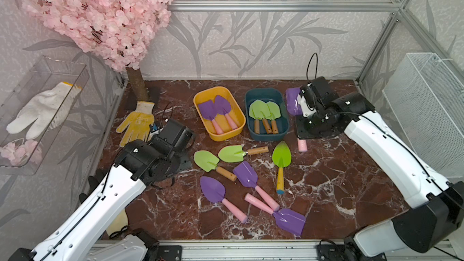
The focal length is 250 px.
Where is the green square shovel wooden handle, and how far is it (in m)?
(254, 111), 1.095 m
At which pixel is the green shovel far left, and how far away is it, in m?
(255, 108), 1.108 m
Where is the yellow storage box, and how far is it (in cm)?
(218, 114), 109.2 cm
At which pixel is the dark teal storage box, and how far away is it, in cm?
(267, 95), 115.6 cm
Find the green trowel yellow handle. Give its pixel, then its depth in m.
(282, 155), 0.968 m
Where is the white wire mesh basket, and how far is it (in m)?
(455, 138), 0.617 m
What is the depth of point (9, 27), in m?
0.652
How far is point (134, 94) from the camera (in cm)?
110.7
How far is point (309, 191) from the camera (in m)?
0.894
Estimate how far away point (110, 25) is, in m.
0.760
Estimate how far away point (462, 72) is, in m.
0.735
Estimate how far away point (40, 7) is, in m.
0.684
